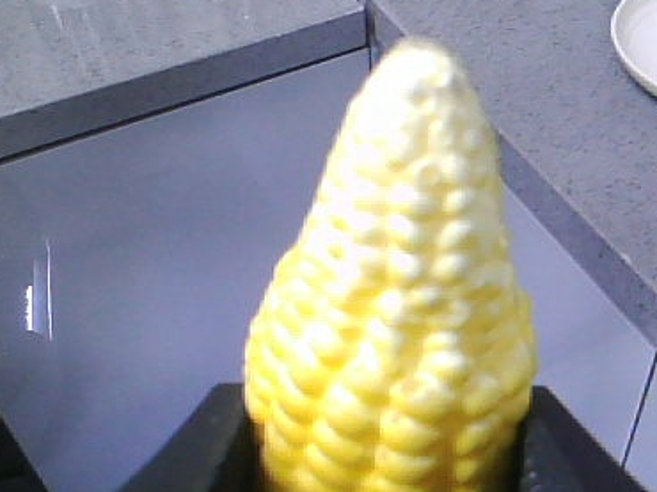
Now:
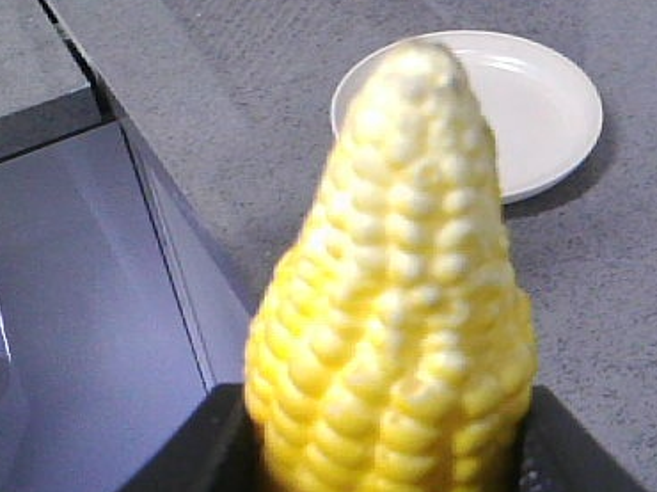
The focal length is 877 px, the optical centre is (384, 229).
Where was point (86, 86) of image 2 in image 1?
[359, 9]
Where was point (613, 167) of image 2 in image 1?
out of view
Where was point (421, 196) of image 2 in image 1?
moved
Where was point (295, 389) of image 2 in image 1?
moved
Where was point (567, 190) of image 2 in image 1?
out of view
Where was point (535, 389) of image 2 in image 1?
on the gripper
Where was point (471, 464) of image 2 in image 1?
moved
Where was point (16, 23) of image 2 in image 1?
out of view
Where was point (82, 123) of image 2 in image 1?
[350, 45]
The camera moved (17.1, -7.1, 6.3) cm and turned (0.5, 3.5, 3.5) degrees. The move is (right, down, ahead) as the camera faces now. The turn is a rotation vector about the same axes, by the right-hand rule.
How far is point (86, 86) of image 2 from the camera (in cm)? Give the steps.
In image 1: (359, 9)
Lens distortion: small
With the camera's turn undone = (359, 9) rotated by (-0.5, -3.5, -3.5) degrees = (292, 20)
Parallax in x = 292 - 86 = 206 px
Pixels from centre = 292 - 384 = -92 px
Depth = (focal length * move right - pixels from centre * move ahead) / parallax = (877 * 17.1 - (-92) * 6.3) / 206 = (14996.7 - (-579.6)) / 206 = 15576.3 / 206 = 75.6 cm
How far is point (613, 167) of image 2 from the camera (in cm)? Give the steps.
In image 1: out of view, so can't triangulate
Depth by eye: about 63.9 cm
